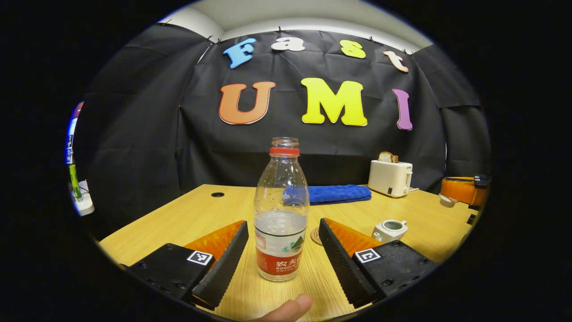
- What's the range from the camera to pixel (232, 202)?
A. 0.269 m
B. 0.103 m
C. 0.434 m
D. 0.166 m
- C
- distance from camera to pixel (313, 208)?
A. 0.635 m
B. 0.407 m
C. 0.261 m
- B
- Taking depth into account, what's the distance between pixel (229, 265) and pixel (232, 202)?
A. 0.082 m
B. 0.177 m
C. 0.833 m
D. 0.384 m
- D
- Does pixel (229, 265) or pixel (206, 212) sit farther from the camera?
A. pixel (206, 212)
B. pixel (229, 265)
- A
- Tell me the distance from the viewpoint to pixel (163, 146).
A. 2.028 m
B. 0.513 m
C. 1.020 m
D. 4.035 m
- B
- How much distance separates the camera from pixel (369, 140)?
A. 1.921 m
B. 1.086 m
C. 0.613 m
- C
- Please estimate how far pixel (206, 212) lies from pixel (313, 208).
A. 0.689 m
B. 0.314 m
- B
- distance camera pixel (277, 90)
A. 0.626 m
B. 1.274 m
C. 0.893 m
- A
